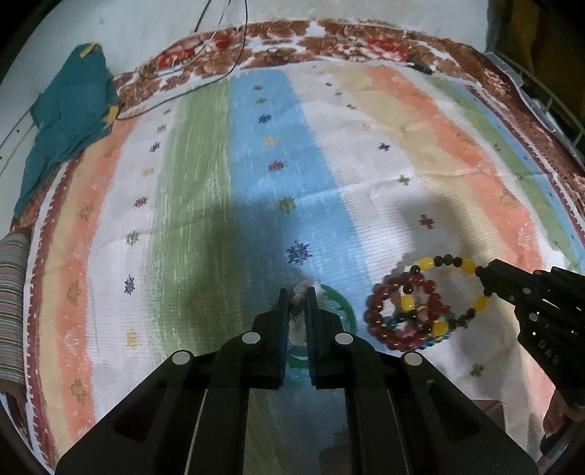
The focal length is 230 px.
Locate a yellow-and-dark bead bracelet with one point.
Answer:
(448, 261)

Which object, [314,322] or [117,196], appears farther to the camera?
[117,196]

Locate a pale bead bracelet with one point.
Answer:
(298, 298)

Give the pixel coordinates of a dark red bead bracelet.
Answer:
(384,314)

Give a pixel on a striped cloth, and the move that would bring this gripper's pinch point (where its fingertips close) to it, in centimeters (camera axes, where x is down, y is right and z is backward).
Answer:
(256,183), offset (-10.2, -4.6, -12.1)

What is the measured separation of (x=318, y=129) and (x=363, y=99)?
14.0cm

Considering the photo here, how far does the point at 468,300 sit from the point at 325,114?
1.050ft

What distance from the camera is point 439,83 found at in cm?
41.5

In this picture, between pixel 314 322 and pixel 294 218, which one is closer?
pixel 314 322

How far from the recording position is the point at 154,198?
0.248 meters

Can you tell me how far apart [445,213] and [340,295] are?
6.33 inches

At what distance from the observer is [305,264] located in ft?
0.676

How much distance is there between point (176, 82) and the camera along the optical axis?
422 millimetres

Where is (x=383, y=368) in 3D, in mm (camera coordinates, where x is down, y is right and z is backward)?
(42, 28, -61)

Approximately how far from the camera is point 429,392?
51mm

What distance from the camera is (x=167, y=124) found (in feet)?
1.068

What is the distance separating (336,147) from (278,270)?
0.176m

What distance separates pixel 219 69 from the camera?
0.432 m

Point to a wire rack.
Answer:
[548,110]

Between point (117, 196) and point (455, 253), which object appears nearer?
point (455, 253)

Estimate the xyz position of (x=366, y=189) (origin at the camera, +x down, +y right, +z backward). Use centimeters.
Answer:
(-5.8, 7.8, -23.9)

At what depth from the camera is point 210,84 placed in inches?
15.56

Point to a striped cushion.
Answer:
(13, 278)
